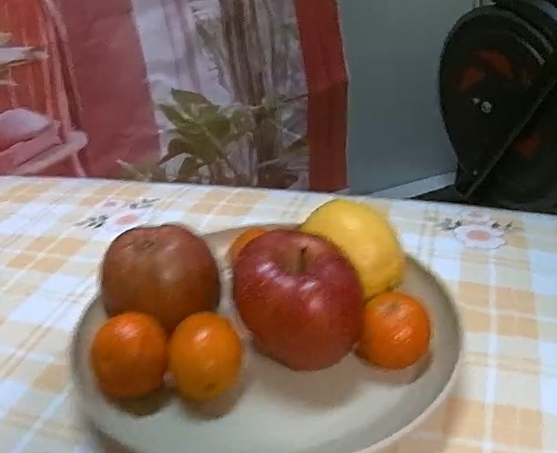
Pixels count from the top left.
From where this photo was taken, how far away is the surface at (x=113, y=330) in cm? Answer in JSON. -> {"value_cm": 26.2}
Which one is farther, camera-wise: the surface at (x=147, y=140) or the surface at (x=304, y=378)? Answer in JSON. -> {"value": "surface at (x=147, y=140)"}
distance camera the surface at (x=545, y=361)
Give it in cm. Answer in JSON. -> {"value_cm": 28.5}
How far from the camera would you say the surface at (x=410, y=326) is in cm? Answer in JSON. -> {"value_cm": 27.2}
